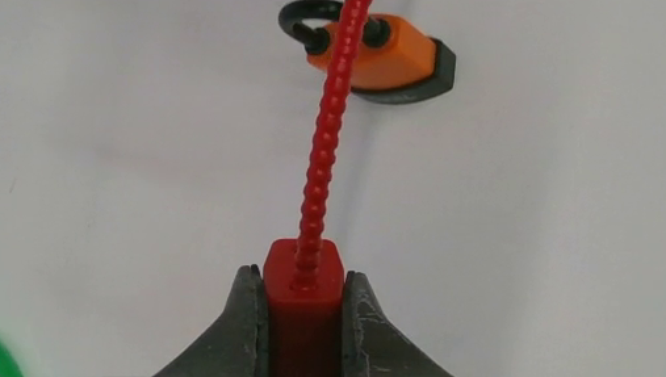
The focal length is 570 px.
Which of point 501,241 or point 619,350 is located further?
point 501,241

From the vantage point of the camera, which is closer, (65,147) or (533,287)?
(533,287)

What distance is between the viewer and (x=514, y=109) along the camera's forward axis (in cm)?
21.1

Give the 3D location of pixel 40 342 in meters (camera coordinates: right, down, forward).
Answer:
(-0.196, 0.103, 0.367)

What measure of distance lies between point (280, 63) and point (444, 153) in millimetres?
104

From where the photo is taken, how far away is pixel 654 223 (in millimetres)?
178

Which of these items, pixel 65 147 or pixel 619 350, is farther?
pixel 65 147

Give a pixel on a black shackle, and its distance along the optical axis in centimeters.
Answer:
[290, 17], 19.0 centimeters

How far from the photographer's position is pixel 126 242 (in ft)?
1.087

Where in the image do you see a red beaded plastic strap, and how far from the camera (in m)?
(327, 120), 0.118 m

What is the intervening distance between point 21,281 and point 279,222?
240mm

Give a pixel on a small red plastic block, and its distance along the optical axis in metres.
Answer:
(302,350), 0.117 metres

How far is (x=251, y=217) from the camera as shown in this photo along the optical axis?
27.7 centimetres

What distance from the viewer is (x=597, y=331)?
0.182 metres

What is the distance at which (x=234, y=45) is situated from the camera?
30.5 centimetres

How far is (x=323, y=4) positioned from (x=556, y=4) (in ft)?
0.290

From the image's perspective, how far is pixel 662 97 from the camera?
0.184m

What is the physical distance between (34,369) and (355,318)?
0.344 meters

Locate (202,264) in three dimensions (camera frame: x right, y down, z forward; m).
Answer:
(-0.068, 0.040, 0.291)

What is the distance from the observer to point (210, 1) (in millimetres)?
323
